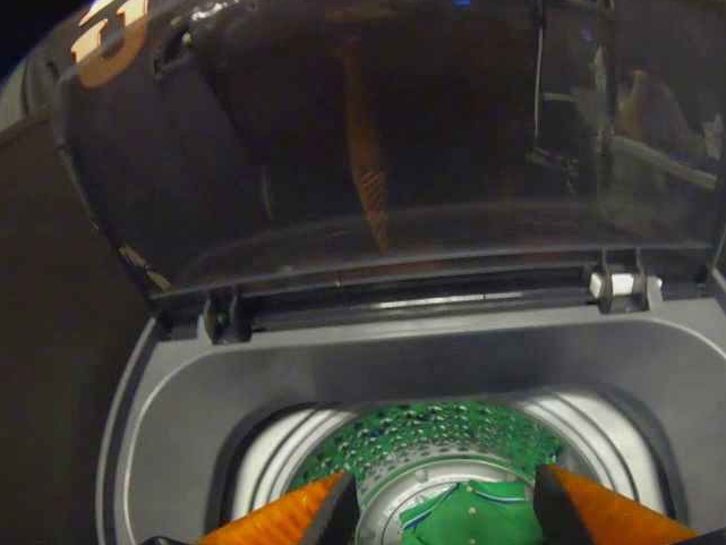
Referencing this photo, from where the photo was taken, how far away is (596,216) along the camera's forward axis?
196 millimetres

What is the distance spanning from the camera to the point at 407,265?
240 millimetres

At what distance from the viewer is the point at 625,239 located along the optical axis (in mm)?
198

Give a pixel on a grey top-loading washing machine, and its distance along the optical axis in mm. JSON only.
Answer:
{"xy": [706, 388], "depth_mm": 123}

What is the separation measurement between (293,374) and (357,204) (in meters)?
0.13

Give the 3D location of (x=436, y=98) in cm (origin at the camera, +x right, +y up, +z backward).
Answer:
(3.4, 11.4, -17.9)

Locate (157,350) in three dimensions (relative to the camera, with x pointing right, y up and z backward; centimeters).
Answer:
(-17.7, -6.4, -26.4)

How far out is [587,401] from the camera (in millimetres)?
197

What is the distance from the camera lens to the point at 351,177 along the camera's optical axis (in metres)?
0.22

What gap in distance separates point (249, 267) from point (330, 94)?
0.15m

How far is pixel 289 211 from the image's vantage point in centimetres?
23.4

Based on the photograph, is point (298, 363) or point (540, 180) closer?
point (540, 180)

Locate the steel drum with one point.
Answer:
(275, 456)

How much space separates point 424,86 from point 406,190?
0.07 metres

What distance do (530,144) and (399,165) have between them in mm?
77

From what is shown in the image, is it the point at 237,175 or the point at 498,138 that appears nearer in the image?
the point at 498,138

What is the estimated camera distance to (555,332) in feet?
0.61

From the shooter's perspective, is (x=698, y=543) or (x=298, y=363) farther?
(x=298, y=363)

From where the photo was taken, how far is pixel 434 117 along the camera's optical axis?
186 millimetres
